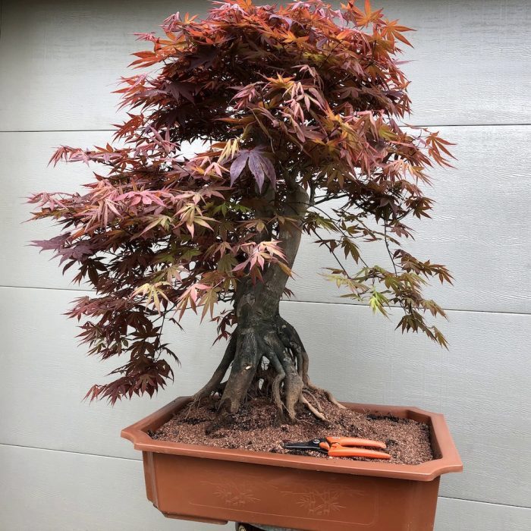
<question>Where along the depth axis is the orange scissor handle located at (x=356, y=453), counting from the camera? Reply in plain English.</question>
<answer>It's 1.49 m away.</answer>
<question>the pot rim vs the spot at pixel (x=438, y=1), which is further away
Reply in plain English.</question>
<answer>The spot at pixel (x=438, y=1) is farther.</answer>
<question>Give the depth of the spot at pixel (x=319, y=303) relative to the camera. Reply in plain English.</question>
<answer>Roughly 2.15 m from the viewpoint.</answer>
